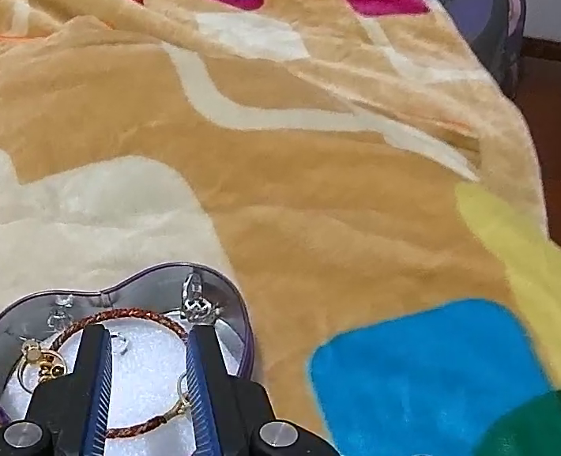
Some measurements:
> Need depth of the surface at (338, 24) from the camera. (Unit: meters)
around 0.550 m
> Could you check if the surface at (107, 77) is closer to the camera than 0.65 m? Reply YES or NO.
YES
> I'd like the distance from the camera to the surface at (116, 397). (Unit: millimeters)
around 160 mm
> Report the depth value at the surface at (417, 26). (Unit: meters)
around 0.539 m
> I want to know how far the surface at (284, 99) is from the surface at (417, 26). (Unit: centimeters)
around 33.1 cm
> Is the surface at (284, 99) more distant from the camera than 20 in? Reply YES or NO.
NO
